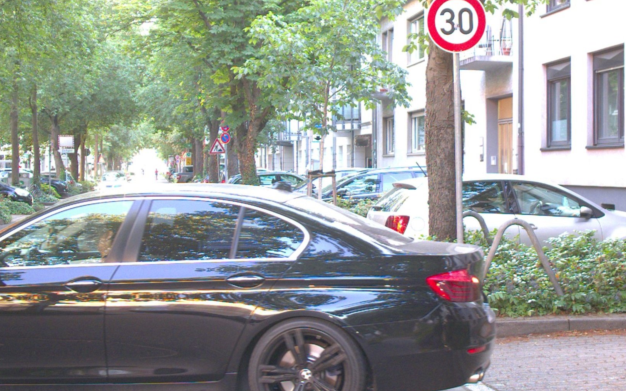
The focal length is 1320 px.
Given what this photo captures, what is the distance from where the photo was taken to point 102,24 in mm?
42876

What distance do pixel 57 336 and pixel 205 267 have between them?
1.46 meters

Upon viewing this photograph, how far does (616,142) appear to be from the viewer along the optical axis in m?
26.3

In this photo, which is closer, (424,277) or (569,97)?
(424,277)

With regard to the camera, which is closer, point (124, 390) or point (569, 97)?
point (124, 390)

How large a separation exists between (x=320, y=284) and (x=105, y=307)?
128 centimetres

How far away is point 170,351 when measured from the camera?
25.6ft

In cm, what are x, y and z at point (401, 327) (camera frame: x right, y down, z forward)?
(51, 75, 758)

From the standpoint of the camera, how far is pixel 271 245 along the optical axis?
7877mm

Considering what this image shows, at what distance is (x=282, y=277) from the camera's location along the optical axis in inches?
302

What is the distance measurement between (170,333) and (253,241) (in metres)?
0.72

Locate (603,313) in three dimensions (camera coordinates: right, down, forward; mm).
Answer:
(2724, 1097, 12378)

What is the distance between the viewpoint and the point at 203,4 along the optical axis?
4142 centimetres

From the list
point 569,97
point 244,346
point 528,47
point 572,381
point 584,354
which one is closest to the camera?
point 244,346

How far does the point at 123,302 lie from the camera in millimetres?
7724

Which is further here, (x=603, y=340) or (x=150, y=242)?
(x=603, y=340)

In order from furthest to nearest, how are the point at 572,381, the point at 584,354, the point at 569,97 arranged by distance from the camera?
the point at 569,97 → the point at 584,354 → the point at 572,381

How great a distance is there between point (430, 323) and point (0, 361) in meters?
2.54

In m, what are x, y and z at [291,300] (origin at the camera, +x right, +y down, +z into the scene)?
(-0.12, 0.60, 7.60)

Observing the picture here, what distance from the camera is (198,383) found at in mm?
7750

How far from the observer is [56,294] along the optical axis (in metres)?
7.84

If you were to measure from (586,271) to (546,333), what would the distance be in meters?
1.47

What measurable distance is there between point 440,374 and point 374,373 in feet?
1.24
